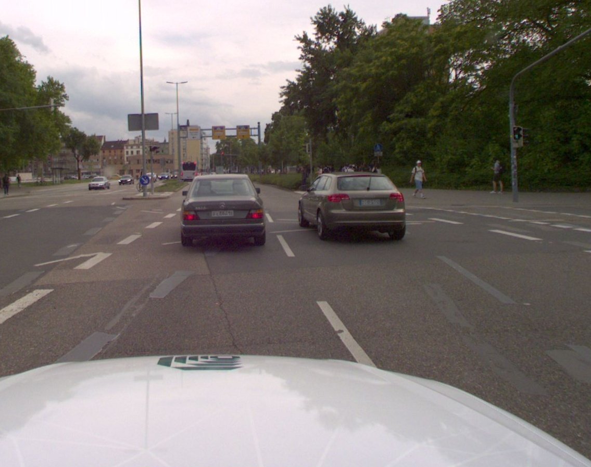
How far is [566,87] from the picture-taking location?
30.6 meters

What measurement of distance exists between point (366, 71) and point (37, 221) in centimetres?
2711

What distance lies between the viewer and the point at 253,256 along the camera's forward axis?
895 centimetres

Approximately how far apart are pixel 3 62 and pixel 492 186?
143ft

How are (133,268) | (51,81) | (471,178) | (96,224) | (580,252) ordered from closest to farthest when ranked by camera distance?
(133,268) < (580,252) < (96,224) < (471,178) < (51,81)

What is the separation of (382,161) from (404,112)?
705cm

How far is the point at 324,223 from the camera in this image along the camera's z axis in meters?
10.9

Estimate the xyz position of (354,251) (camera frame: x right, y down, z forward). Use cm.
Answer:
(95, 29, 979)

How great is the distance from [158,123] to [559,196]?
65.4 feet

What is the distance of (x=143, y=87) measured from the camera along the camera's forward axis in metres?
26.8

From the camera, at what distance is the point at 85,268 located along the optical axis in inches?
295

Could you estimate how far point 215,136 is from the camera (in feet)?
213

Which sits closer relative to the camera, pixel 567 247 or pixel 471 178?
pixel 567 247

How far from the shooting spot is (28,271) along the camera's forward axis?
7259mm

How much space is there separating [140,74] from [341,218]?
67.9 ft

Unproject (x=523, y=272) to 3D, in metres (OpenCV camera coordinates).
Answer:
(3.13, 0.48, 8.26)

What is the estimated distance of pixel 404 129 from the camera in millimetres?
35361

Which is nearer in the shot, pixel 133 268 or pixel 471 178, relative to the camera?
pixel 133 268

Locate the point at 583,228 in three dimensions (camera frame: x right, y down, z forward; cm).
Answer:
(646, -23, 1352)

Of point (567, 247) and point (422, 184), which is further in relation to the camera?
point (422, 184)

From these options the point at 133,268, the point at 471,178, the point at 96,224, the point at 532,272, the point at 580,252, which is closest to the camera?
the point at 133,268

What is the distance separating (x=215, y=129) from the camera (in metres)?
64.8

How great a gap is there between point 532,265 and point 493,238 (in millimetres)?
2973
